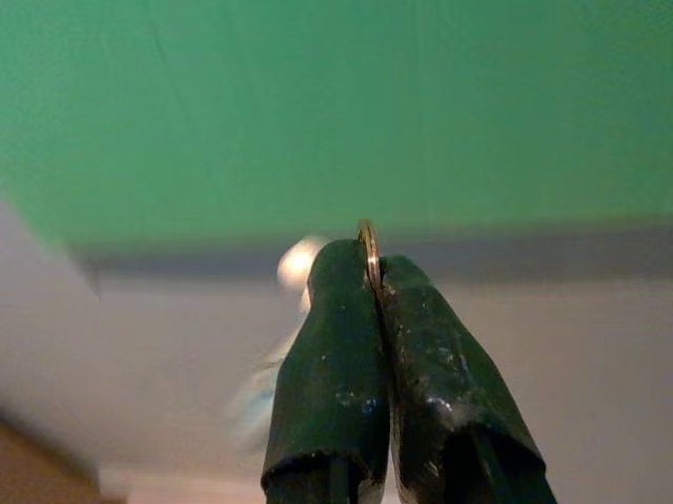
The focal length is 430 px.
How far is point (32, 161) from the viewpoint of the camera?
0.301 m

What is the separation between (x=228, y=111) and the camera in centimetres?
25.2

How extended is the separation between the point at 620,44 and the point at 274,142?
0.184 meters

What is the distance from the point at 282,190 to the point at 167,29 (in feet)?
0.367

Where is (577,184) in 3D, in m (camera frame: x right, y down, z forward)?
(0.142, -0.038, 0.250)

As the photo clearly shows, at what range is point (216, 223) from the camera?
0.317 metres

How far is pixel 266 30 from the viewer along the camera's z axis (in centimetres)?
21.7

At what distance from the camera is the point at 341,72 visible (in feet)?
0.740

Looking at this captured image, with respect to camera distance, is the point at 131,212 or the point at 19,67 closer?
the point at 19,67

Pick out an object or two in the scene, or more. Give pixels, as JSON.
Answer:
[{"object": "key ring", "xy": [368, 243]}]

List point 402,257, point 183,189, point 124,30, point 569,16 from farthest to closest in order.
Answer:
point 183,189 > point 124,30 > point 569,16 > point 402,257

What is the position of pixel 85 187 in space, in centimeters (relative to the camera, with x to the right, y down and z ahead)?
(-18.5, -4.4, 31.0)

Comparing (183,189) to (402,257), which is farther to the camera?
(183,189)

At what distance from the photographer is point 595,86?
0.211 meters

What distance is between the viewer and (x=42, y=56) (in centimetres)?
24.7

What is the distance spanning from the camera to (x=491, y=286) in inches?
13.38

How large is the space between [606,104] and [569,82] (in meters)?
0.024

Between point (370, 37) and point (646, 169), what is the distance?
0.171 m
